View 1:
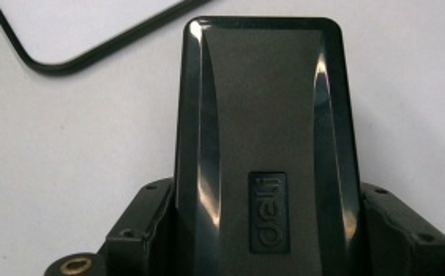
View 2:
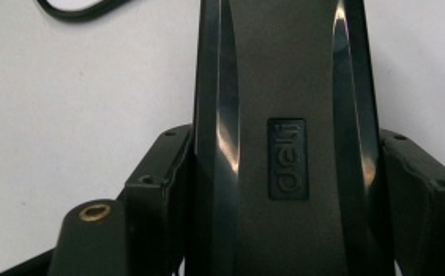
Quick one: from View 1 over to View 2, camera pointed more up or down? down
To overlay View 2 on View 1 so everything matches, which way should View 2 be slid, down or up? down
